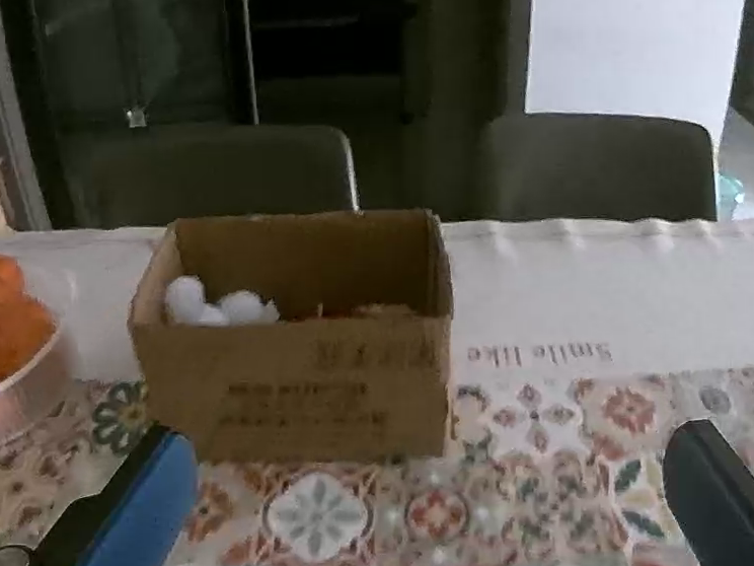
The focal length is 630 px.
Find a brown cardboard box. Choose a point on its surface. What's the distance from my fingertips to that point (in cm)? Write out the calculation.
Where the fingertips would meet: pixel (432, 427), depth: about 12.9 cm
Brown cardboard box: pixel (303, 387), depth: about 44.0 cm
Forward = object depth - fingertip depth = 44.0 - 12.9 = 31.1 cm
Right of the fingertips: about -9.1 cm
Down from the fingertips: about 5.9 cm
Total distance = sqrt(forward^2 + right^2 + down^2) = sqrt(31.1^2 + (-9.1)^2 + 5.9^2) = 32.9 cm
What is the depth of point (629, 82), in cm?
156.7
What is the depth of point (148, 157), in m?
0.794
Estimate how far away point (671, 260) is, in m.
0.752
